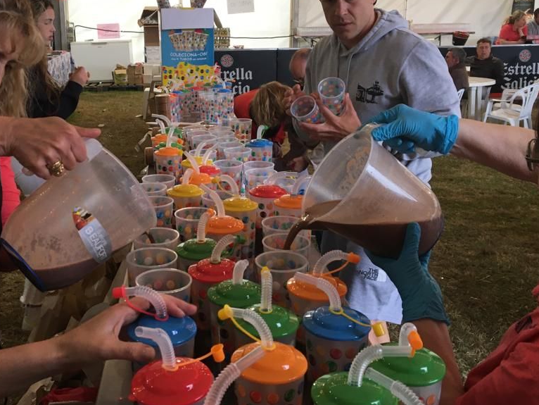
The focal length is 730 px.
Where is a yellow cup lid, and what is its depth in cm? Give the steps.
Position in the image: (274, 364)
Edges: (231, 361), (307, 366)
Apparent size = √((307 - 231)² + (366 - 361)²) = 76 px
Physical size ≈ 8.9 cm
Depth = focal length · physical size / apparent size = 730 · 8.9 / 76 = 85.5 cm
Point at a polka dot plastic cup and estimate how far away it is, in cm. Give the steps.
Position in the image: (333, 339)
Edges: (306, 379), (356, 310)
Apparent size = √((356 - 306)² + (379 - 310)²) = 85 px
Physical size ≈ 10.9 cm
Depth = focal length · physical size / apparent size = 730 · 10.9 / 85 = 93.6 cm
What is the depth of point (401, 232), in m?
1.067
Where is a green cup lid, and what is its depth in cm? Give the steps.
Position in the image: (413, 368)
Edges: (369, 365), (445, 369)
Apparent size = √((445 - 369)² + (369 - 365)²) = 76 px
Physical size ≈ 8.7 cm
Depth = focal length · physical size / apparent size = 730 · 8.7 / 76 = 83.6 cm
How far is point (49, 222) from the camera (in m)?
1.125
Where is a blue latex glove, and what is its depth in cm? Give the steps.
Position in the image: (414, 279)
Edges: (406, 227), (428, 318)
Apparent size = √((428 - 406)² + (318 - 227)²) = 94 px
Physical size ≈ 13.4 cm
Depth = focal length · physical size / apparent size = 730 · 13.4 / 94 = 104.1 cm
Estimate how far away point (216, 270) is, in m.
1.101
